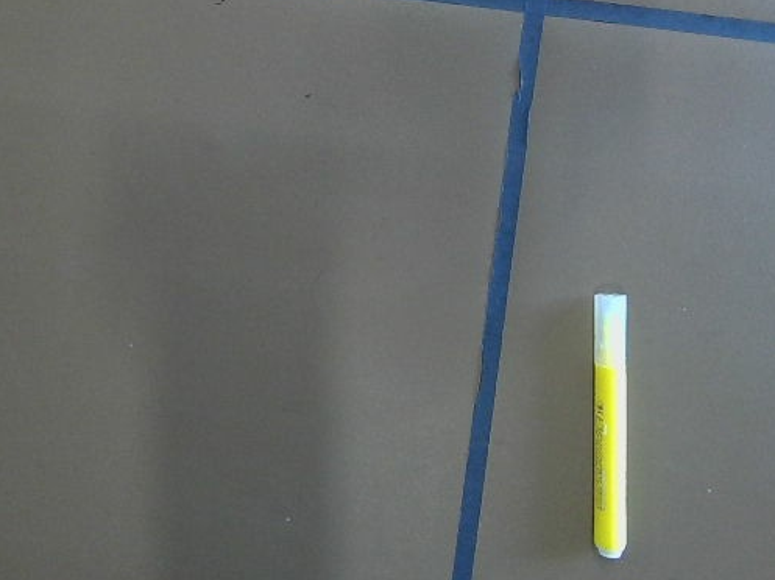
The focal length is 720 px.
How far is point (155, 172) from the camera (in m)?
0.37
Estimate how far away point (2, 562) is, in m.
0.38
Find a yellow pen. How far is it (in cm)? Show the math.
Location: (608, 306)
Edges: (609, 293), (609, 557)
Size in the image = 557 - 293 = 264 px
Real size ≈ 13.4 cm
Depth = focal length × real size / size in the image = 720 × 13.4 / 264 = 36.5 cm
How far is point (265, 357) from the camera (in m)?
0.37
